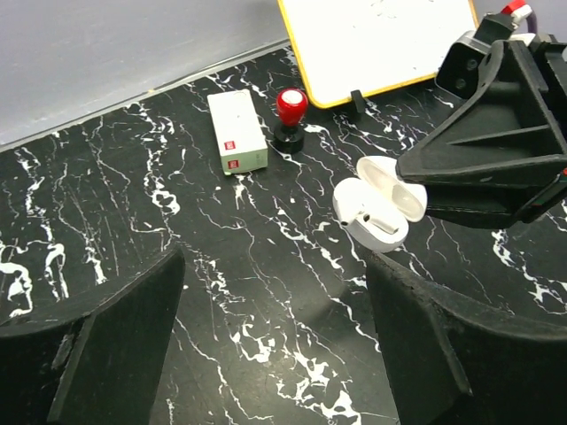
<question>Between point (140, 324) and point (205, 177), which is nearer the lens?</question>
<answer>Point (140, 324)</answer>
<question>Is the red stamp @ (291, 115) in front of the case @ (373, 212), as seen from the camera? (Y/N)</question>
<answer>N</answer>
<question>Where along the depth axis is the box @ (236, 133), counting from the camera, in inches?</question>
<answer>16.3 inches</answer>
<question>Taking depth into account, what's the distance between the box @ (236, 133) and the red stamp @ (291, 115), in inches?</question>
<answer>2.7 inches</answer>
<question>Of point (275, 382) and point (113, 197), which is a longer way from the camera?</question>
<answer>Point (113, 197)</answer>
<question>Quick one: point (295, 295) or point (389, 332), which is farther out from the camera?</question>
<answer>Point (295, 295)</answer>
